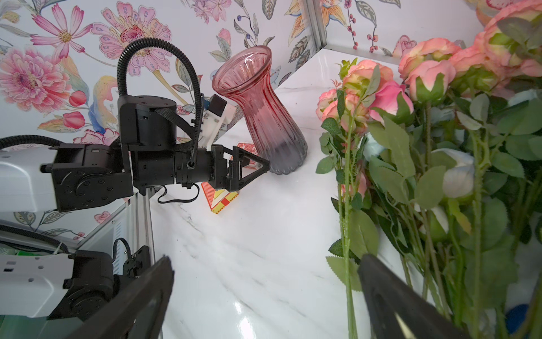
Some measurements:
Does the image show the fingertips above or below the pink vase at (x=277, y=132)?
Below

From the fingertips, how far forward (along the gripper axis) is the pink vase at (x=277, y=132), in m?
0.262 meters

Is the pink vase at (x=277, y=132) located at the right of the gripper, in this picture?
Yep

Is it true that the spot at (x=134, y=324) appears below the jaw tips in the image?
Yep

